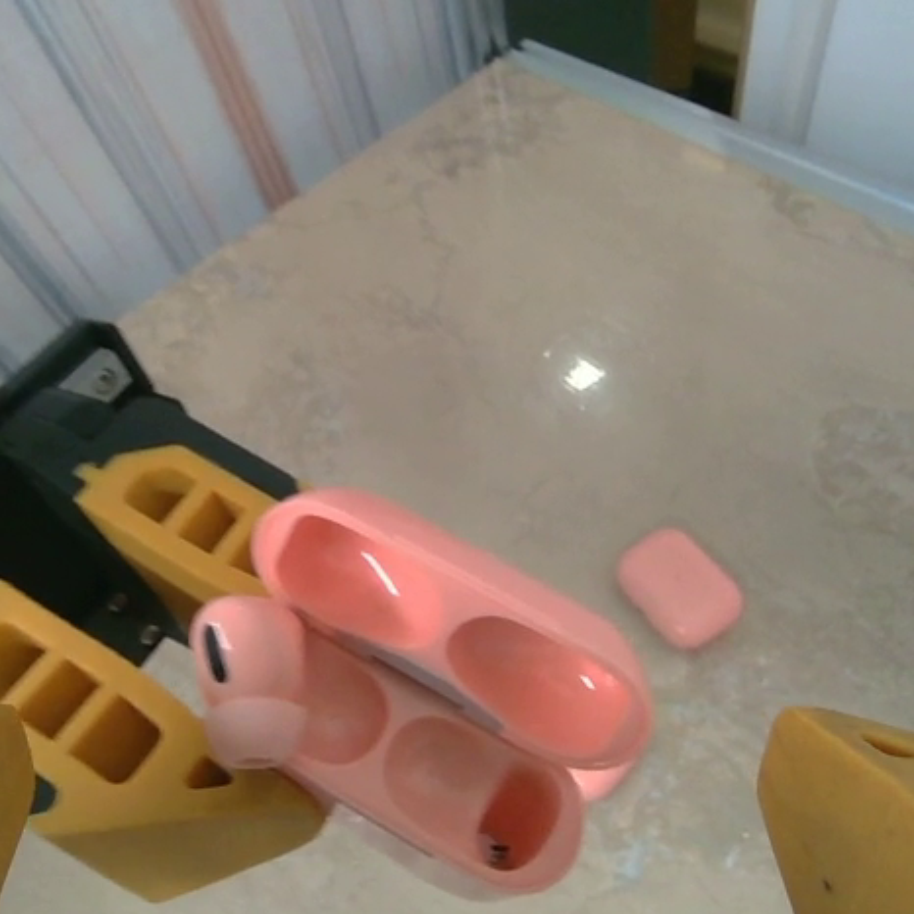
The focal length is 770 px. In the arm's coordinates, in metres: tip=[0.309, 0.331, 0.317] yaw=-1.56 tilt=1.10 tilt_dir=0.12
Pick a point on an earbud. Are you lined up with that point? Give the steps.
Earbud: pixel (246, 638)
Spot straight below the gripper: (421, 780)
Gap right in the picture ≈ -0.019 m
Gap up in the picture ≈ 0.013 m
Picture right, in the arm's axes = (cos(yaw), sin(yaw)) = (cos(-1.56), sin(-1.56)) = (0.011, -1.000)
Picture up, in the arm's axes = (-sin(yaw), cos(yaw)) = (1.000, 0.011)
Move = gap right × picture right + gap up × picture up = -0.019 × (0.011, -1.000) + 0.013 × (1.000, 0.011) = (0.013, 0.019) m
New position = tip + move = (0.309, 0.331) + (0.013, 0.019) = (0.322, 0.350) m
Distance to move = √(0.013² + 0.019²) = 0.023 m
Lined up (within 0.02 m)? 0.023 ≥ 0.02, so no
